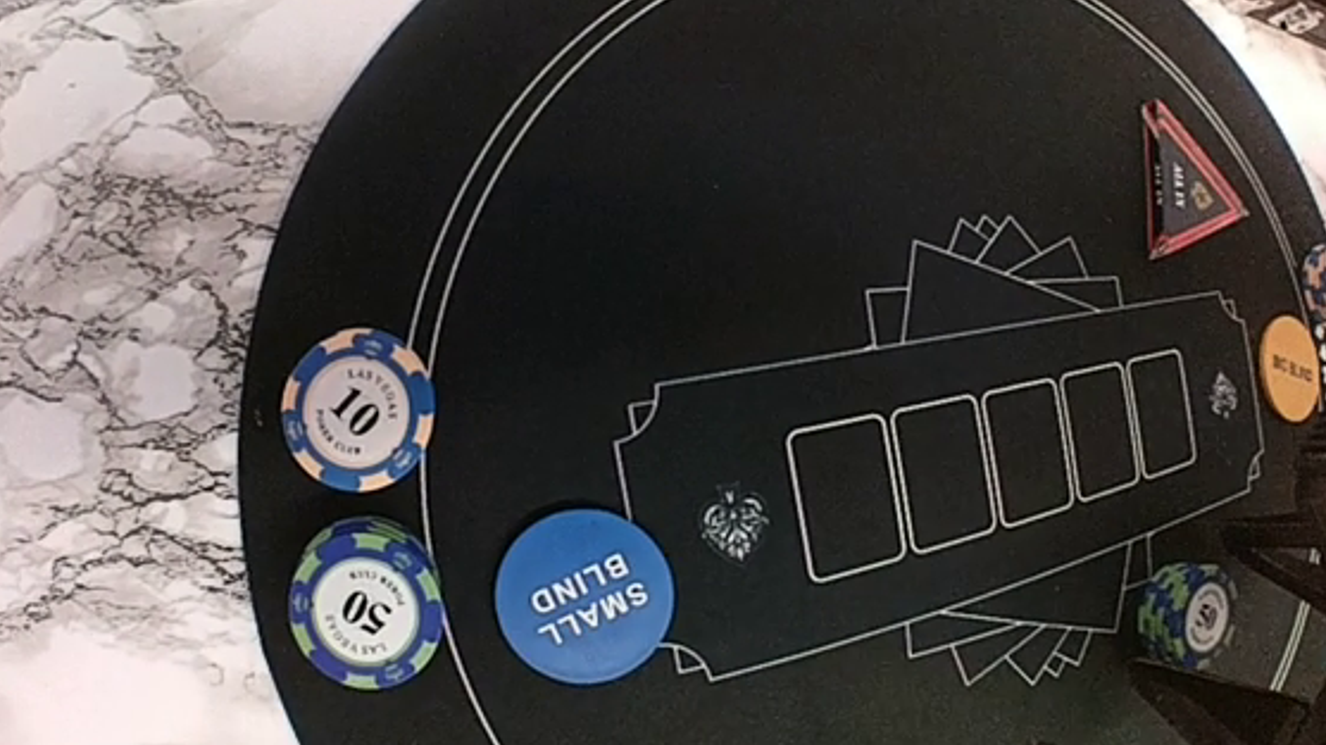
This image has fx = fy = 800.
Not the length, the width: how wide is the blue small-blind button located at [584, 596], in millimeters? Answer in JSON.
=> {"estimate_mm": 48}
So which is further, the orange button located at [1291, 367] or the blue small-blind button located at [584, 596]? Answer in JSON.
=> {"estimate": "orange button"}
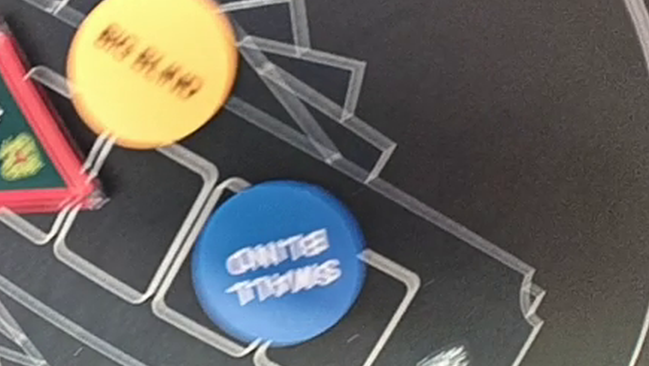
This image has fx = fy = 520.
Not the length, the width: how wide is the blue button located at [279, 265], in millimeters? Answer in JSON.
=> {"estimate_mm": 51}
